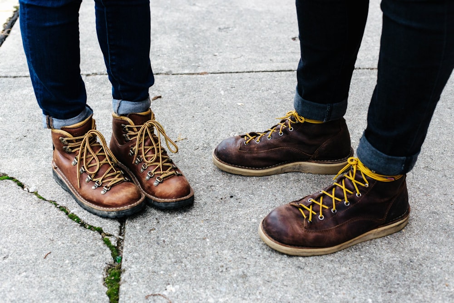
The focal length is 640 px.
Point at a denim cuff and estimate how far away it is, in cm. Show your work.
Position in the image: (383, 160)
Edges: (356, 151), (411, 169)
Apparent size = √((411 - 356)² + (169 - 151)²) = 58 px
True size ≈ 10.3 cm
Distance = focal length × true size / apparent size = 640 × 10.3 / 58 = 113.7 cm
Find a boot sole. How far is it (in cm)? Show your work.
Position in the image: (336, 247)
Edges: (269, 246), (407, 223)
Apparent size = √((407 - 269)² + (246 - 223)²) = 140 px
True size ≈ 26.4 cm
Distance = focal length × true size / apparent size = 640 × 26.4 / 140 = 120.7 cm
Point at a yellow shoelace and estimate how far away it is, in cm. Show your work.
Position in the image: (342, 185)
Edges: (301, 212), (403, 175)
Apparent size = √((403 - 301)² + (212 - 175)²) = 109 px
True size ≈ 20.5 cm
Distance = focal length × true size / apparent size = 640 × 20.5 / 109 = 120.4 cm
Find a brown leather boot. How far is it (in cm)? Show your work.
Position in the image: (339, 213)
Edges: (263, 239), (406, 191)
Apparent size = √((406 - 263)² + (239 - 191)²) = 151 px
True size ≈ 28.4 cm
Distance = focal length × true size / apparent size = 640 × 28.4 / 151 = 120.4 cm
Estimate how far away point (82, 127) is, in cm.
132.6
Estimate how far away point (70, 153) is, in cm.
133.9
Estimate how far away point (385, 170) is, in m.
1.153
